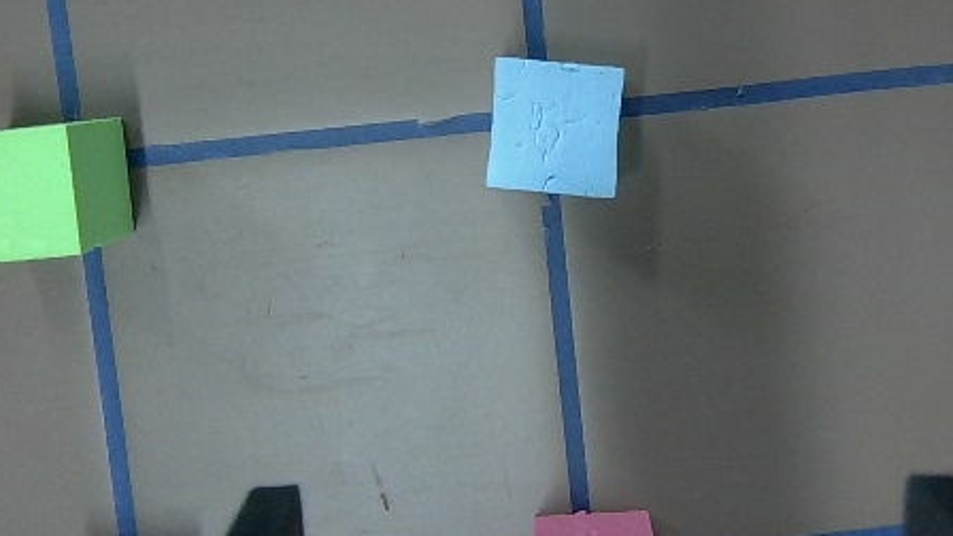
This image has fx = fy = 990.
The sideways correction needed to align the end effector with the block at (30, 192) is 23.7 cm to the left.
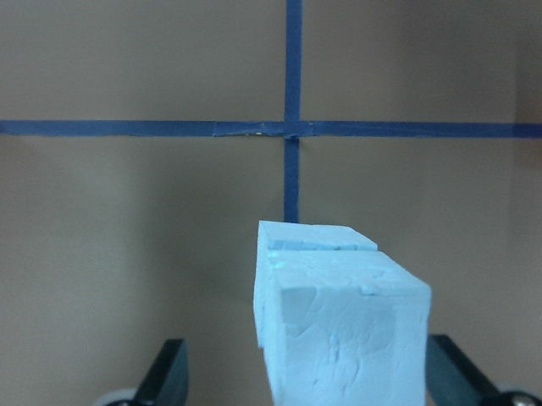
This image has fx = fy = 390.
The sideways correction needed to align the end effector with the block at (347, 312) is 1.5 cm to the right.
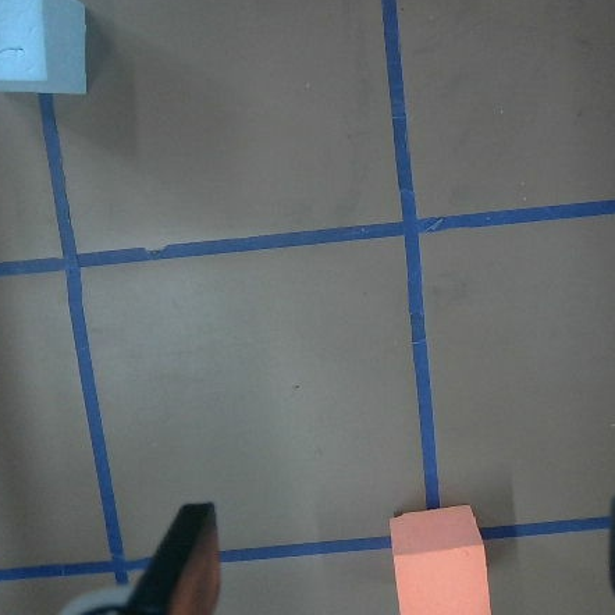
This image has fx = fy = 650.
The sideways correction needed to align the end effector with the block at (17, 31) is 21.6 cm to the left.
